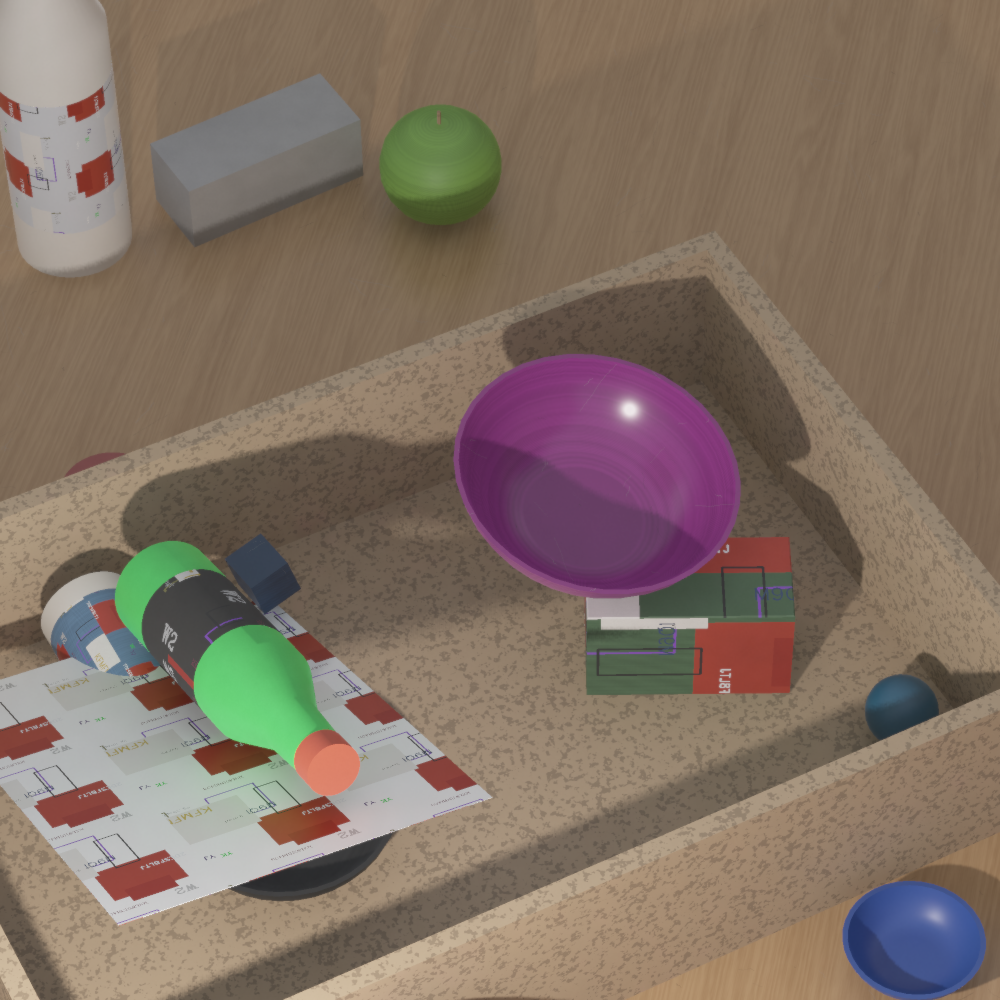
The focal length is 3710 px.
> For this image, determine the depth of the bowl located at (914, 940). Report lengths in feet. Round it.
7 ft
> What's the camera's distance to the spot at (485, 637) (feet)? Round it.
7 ft
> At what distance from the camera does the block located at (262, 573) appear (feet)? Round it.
7 ft
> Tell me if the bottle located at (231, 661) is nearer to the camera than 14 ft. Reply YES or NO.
YES
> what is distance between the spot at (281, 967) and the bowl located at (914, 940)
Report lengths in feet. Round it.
1 ft
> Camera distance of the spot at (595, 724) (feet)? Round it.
7 ft
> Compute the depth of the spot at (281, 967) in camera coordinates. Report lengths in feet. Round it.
7 ft
